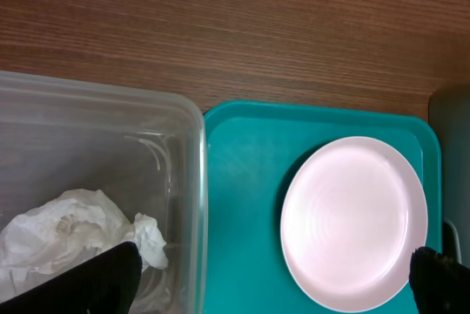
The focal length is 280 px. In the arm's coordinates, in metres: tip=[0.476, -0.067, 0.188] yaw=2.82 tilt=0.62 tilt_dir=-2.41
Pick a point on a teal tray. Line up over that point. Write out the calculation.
Teal tray: pixel (265, 135)
Going straight down, the gripper lands at: (209, 206)
Error right in the image ~ 0.056 m
Error up in the image ~ 0.072 m
Image right, in the arm's axes = (cos(yaw), sin(yaw)) = (cos(2.82), sin(2.82)) = (-0.949, 0.316)
Image up, in the arm's axes = (-sin(yaw), cos(yaw)) = (-0.316, -0.949)
Move = error right * image right + error up * image up = 0.056 * (-0.949, 0.316) + 0.072 * (-0.316, -0.949) = (-0.076, -0.051) m
New position = tip + move = (0.476, -0.067) + (-0.076, -0.051) = (0.400, -0.118) m
Length of the move = sqrt((-0.076)**2 + (-0.051)**2) = 0.092 m
Lined up before the move (within 0.02 m)? 0.092 >= 0.02, so no
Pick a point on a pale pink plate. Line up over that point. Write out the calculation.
Pale pink plate: pixel (354, 226)
Going straight down, the gripper lands at: (209, 206)
Error right in the image ~ 0.164 m
Error up in the image ~ -0.027 m
Image right, in the arm's axes = (cos(yaw), sin(yaw)) = (cos(2.82), sin(2.82)) = (-0.949, 0.316)
Image up, in the arm's axes = (-sin(yaw), cos(yaw)) = (-0.316, -0.949)
Move = error right * image right + error up * image up = 0.164 * (-0.949, 0.316) + (-0.027) * (-0.316, -0.949) = (-0.147, 0.077) m
New position = tip + move = (0.476, -0.067) + (-0.147, 0.077) = (0.329, 0.010) m
Length of the move = sqrt((-0.147)**2 + 0.077**2) = 0.166 m
Lined up before the move (within 0.02 m)? 0.166 >= 0.02, so no
